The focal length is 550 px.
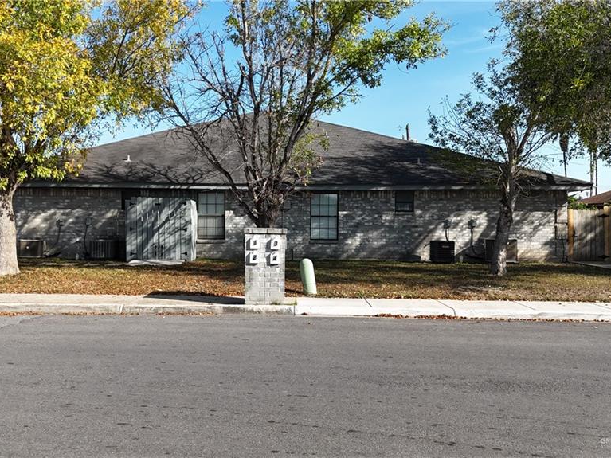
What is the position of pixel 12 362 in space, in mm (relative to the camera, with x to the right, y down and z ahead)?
(-3390, 1550, 6114)

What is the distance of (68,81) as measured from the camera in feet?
38.6

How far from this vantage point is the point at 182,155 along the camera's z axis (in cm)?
2232

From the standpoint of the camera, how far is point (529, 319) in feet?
34.0

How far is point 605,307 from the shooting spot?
11.2 m

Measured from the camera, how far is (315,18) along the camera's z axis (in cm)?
1427

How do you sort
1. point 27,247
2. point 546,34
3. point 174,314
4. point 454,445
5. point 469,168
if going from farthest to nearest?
point 27,247
point 469,168
point 546,34
point 174,314
point 454,445

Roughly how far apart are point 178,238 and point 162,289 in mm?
7146

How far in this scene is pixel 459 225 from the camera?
832 inches

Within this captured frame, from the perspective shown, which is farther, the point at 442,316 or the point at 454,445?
the point at 442,316

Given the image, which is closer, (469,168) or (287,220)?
(469,168)

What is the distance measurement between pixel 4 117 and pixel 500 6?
519 inches

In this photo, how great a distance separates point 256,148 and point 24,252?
419 inches

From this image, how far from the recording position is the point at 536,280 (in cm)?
1489

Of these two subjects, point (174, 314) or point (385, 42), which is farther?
point (385, 42)

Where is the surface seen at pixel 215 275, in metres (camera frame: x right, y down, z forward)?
(-2.54, 1.30, 15.29)

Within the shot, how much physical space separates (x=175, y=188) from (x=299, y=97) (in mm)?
7235

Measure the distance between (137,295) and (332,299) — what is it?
165 inches

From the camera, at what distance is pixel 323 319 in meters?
9.89

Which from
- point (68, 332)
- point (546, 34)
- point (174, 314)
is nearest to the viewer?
point (68, 332)

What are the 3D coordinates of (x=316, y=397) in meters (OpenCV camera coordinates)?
(0.10, 1.58, 5.19)

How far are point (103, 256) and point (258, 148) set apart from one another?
8347mm

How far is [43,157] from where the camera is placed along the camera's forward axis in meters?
13.4
